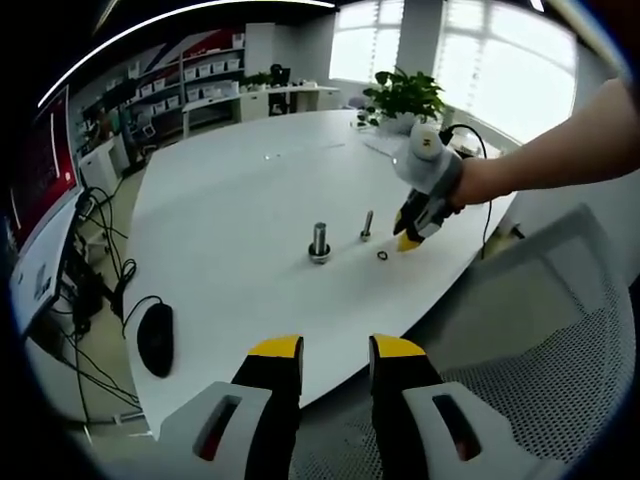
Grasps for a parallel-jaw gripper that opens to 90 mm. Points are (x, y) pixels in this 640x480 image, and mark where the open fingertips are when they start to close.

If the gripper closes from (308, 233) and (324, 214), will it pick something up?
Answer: No

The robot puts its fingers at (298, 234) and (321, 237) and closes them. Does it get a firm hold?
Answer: No

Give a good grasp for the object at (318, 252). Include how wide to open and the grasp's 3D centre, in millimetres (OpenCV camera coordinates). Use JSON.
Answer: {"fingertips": [[307, 242], [331, 243]], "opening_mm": 36, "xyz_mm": [-21, 0, 317]}

